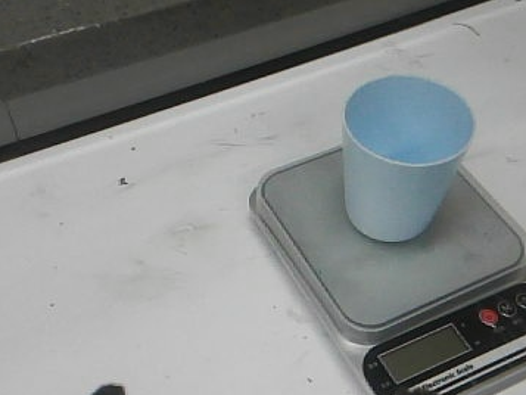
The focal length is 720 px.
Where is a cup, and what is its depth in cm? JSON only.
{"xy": [408, 124], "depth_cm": 44.2}
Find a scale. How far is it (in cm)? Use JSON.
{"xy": [448, 311], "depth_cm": 44.8}
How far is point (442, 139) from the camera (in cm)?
42.7
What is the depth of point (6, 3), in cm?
51.4
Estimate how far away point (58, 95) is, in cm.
53.9
